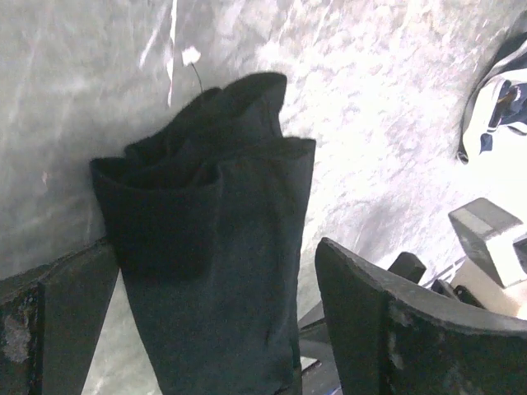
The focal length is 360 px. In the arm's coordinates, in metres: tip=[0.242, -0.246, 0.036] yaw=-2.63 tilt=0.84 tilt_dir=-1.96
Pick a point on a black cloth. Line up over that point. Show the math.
Black cloth: pixel (209, 183)
Where the gripper would land: (202, 235)
Error right in the picture ~ 0.009 m
Error up in the picture ~ 0.020 m
Picture right, in the arm's axes = (cos(yaw), sin(yaw)) = (cos(-2.63), sin(-2.63)) = (-0.872, -0.490)
Picture up, in the arm's axes = (-sin(yaw), cos(yaw)) = (0.490, -0.872)
Move = error right * picture right + error up * picture up = 0.009 * (-0.872, -0.490) + 0.020 * (0.490, -0.872) = (0.002, -0.022) m
Target = tip + move = (0.242, -0.246) + (0.002, -0.022) = (0.244, -0.268) m
Distance to move = sqrt(0.002**2 + (-0.022)**2) = 0.022 m
Lined up before the move (within 0.02 m)? 0.022 >= 0.02, so no
